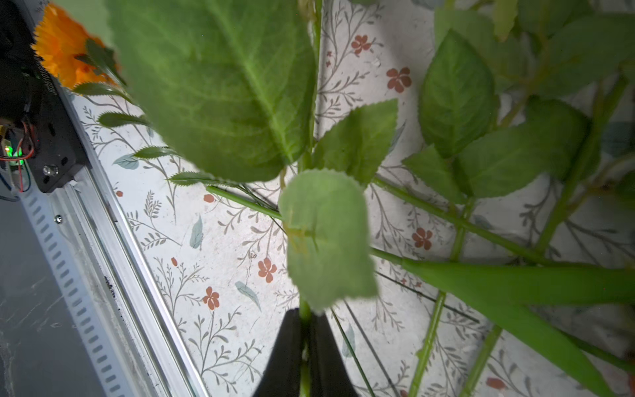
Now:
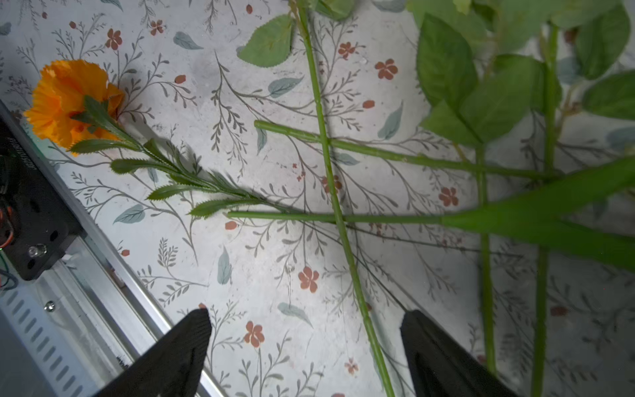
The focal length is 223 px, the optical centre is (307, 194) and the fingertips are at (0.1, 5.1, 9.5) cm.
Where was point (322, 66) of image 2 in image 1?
[329, 58]
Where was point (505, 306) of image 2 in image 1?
[443, 359]
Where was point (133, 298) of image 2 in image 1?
[122, 234]
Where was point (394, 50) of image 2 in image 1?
[414, 58]
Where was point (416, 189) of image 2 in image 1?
[390, 220]
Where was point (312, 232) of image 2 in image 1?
[279, 229]
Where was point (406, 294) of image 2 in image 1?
[351, 315]
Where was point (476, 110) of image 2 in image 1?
[479, 158]
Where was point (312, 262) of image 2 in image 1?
[273, 256]
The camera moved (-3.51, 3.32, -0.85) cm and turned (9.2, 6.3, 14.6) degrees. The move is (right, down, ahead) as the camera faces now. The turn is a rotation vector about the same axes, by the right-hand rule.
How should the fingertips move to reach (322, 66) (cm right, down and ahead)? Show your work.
Same point in image 1: (329, 58)
Lens distortion: small
Without the rotation = (329, 58) rotated by (-9.2, -6.3, -14.6) degrees = (276, 104)
Disparity in x = 276 - 322 = -46 px
Pixels from centre = 276 - 307 = -31 px
Depth = (focal length × move right - pixels from centre × move ahead) / disparity = (223 × (-3.51) - (-31) × (-0.85)) / (-46) = (-782.73 - 26.35) / (-46) = -809.08 / (-46) = 17.6 cm
Right of the camera ≈ 1.2 cm
Down from the camera ≈ -9.4 cm
Offset = (right, down, depth) - fingertips = (1.2, -9.4, 17.6) - (0.1, 5.1, 9.5) = (1.1, -14.5, 8.1) cm
Between the fingers? no
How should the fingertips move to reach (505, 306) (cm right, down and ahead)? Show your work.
Same point in image 1: (443, 359)
Lens distortion: small
Without the rotation = (443, 359) rotated by (-9.2, -6.3, -14.6) degrees = (469, 365)
Disparity in y = 365 - 306 = 59 px
Pixels from centre = 365 - 194 = 171 px
Depth = (focal length × move down - pixels from centre × move ahead) / disparity = (223 × 3.32 - 171 × (-0.85)) / 59 = (740.36 - (-145.35)) / 59 = 885.71 / 59 = 15.0 cm
Right of the camera ≈ 13.4 cm
Down from the camera ≈ 7.1 cm
Offset = (right, down, depth) - fingertips = (13.4, 7.1, 15.0) - (0.1, 5.1, 9.5) = (13.3, 2.0, 5.5) cm
Between the fingers? no
